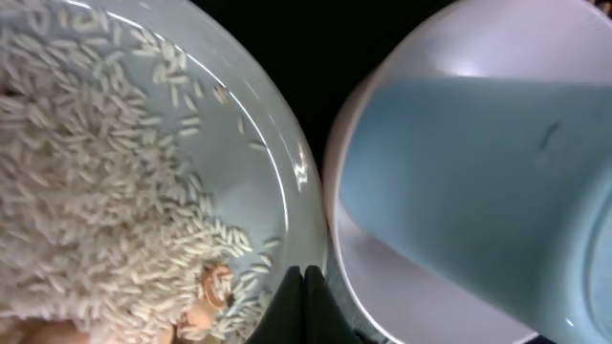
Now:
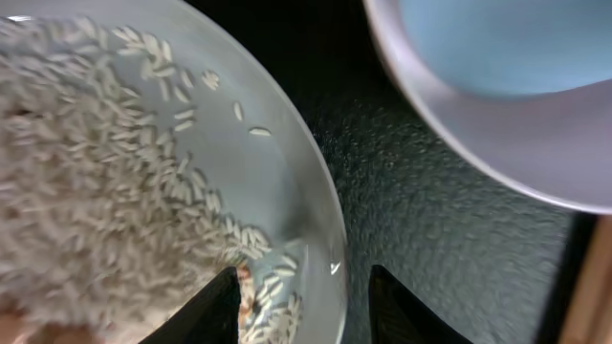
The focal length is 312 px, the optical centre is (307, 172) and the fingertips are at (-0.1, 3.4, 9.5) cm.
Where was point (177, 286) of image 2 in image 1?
[165, 281]
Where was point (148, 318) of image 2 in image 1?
[137, 312]
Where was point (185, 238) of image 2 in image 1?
[177, 236]
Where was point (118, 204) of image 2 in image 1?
[112, 200]
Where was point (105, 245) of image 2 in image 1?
[96, 239]
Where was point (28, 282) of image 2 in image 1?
[4, 275]
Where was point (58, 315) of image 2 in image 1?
[40, 310]
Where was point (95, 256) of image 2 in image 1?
[84, 250]
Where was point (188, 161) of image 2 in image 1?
[188, 164]
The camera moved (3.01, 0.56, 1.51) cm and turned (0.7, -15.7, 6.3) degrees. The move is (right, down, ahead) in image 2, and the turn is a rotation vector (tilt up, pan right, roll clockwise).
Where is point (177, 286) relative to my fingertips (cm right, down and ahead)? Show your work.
In image 1: (165, 281)
Lens distortion: small
With the camera's turn undone = (165, 281) rotated by (-0.7, 15.7, -6.3) degrees = (270, 286)
Shift in x = 270 - 177 = 93 px
Pixels from centre = 270 - 307 = -37 px
Depth = (focal length * move right - pixels from centre * move ahead) / shift = (312 * 3.01 - (-37) * 1.51) / 93 = (939.12 - (-55.87)) / 93 = 994.99 / 93 = 10.7 cm
Right of the camera = (x - centre x) * depth / focal length = (177 - 307) * 10.7 / 312 = -4.5 cm
Down from the camera = (y - centre y) * depth / focal length = (286 - 172) * 10.7 / 312 = 3.9 cm
Offset = (right, down, depth) - fingertips = (-4.5, 3.9, 10.7) - (-0.1, 3.4, 9.5) = (-4.4, 0.5, 1.2) cm
Is that point where the fingertips would close? maybe
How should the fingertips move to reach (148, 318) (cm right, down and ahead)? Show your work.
In image 1: (137, 312)
Lens distortion: small
With the camera's turn undone = (137, 312) rotated by (-0.7, 15.7, -6.3) degrees = (249, 315)
Shift in x = 249 - 148 = 101 px
Pixels from centre = 249 - 307 = -58 px
Depth = (focal length * move right - pixels from centre * move ahead) / shift = (312 * 3.01 - (-58) * 1.51) / 101 = (939.12 - (-87.58)) / 101 = 1026.7 / 101 = 10.2 cm
Right of the camera = (x - centre x) * depth / focal length = (148 - 307) * 10.2 / 312 = -5.2 cm
Down from the camera = (y - centre y) * depth / focal length = (318 - 172) * 10.2 / 312 = 4.8 cm
Offset = (right, down, depth) - fingertips = (-5.2, 4.8, 10.2) - (-0.1, 3.4, 9.5) = (-5.1, 1.4, 0.7) cm
Is that point where the fingertips would close? no
